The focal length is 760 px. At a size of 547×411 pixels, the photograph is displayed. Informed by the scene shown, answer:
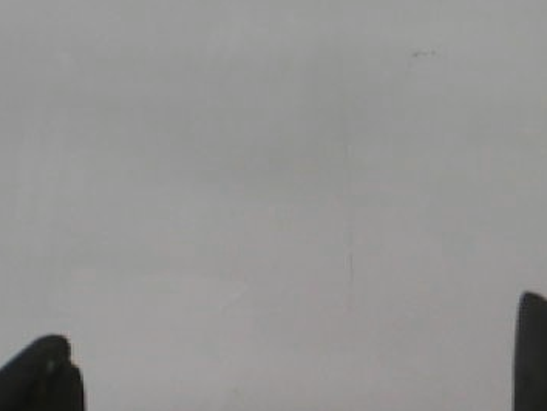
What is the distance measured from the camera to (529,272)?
325 millimetres

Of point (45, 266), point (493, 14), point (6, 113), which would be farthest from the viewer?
point (45, 266)

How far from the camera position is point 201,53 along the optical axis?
0.985 ft

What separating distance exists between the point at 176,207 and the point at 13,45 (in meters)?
0.093

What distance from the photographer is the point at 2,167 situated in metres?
0.329

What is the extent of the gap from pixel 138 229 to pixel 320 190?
8.2 cm

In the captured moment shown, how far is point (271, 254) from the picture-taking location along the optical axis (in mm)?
334

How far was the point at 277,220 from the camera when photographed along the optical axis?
327 mm

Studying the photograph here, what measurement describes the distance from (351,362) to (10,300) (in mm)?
160

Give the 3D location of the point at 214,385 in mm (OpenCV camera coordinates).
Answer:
(-28, 85, 365)

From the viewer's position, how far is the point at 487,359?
34.5 cm

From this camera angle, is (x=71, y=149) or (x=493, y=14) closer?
(x=493, y=14)

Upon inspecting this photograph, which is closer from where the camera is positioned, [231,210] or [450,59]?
[450,59]

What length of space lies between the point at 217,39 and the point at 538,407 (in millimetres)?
219

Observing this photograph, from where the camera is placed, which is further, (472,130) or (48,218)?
(48,218)

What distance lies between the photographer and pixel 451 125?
0.303 m

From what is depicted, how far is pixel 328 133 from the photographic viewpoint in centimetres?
30.9

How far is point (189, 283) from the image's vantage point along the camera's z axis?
13.55 inches

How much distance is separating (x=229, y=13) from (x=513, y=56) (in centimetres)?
11.1

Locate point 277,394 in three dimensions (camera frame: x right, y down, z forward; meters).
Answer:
(0.002, 0.089, 0.364)

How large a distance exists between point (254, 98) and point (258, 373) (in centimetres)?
13.3

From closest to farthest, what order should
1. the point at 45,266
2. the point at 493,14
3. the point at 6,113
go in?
the point at 493,14, the point at 6,113, the point at 45,266

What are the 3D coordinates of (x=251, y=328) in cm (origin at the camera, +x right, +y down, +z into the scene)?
(-1.0, 5.6, 35.1)
